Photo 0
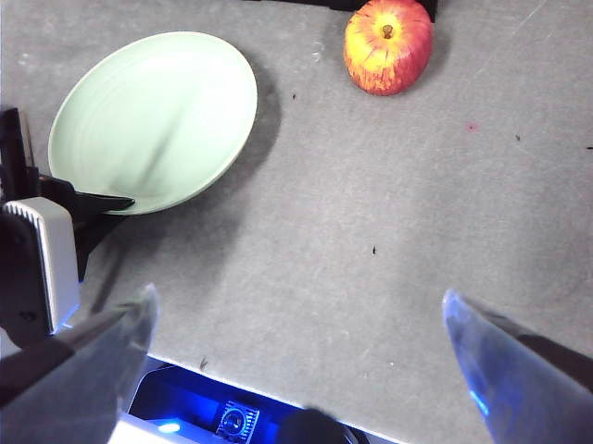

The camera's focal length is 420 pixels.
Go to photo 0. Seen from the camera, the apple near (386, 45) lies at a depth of 32 centimetres.
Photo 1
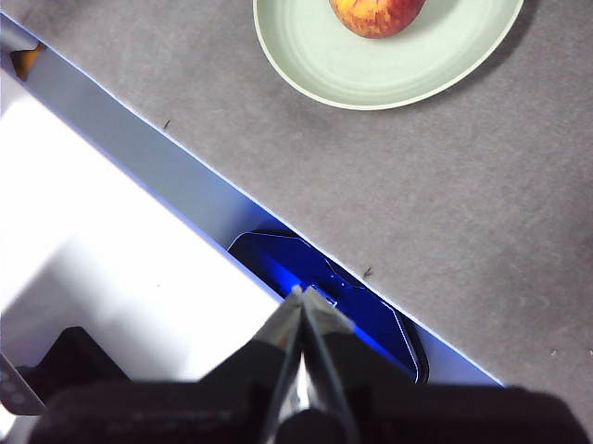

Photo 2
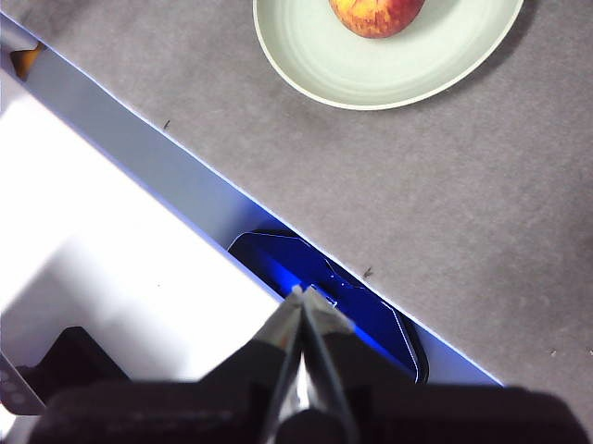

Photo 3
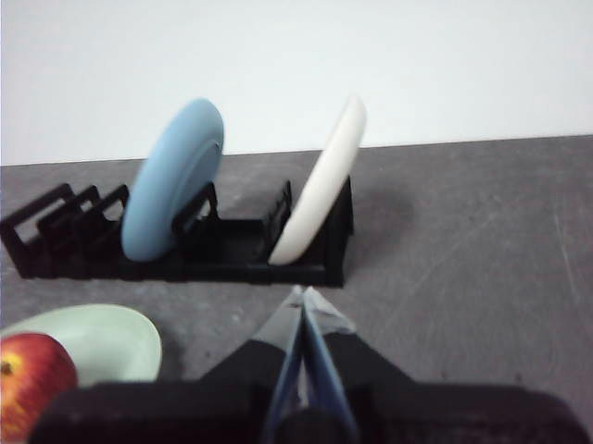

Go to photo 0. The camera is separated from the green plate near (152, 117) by 41 centimetres.
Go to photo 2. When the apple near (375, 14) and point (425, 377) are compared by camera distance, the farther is point (425, 377).
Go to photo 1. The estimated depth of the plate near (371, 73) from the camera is 32 centimetres.
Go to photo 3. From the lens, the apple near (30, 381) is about 28 centimetres away.
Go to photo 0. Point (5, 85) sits 46 centimetres from the camera.
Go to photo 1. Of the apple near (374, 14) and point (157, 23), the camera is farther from point (157, 23).
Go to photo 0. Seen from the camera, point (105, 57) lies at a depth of 45 centimetres.
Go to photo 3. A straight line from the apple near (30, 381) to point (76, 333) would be 12 centimetres long.
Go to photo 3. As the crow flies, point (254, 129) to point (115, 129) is 29 centimetres.
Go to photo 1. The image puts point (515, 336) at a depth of 27 centimetres.
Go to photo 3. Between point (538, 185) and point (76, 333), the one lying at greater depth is point (538, 185).
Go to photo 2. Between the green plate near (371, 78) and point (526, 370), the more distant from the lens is the green plate near (371, 78).
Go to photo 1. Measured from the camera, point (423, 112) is 31 centimetres away.
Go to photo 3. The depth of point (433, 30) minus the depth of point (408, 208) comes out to 12 centimetres.
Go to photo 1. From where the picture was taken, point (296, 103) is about 34 centimetres away.
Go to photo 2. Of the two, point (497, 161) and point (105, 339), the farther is point (105, 339).
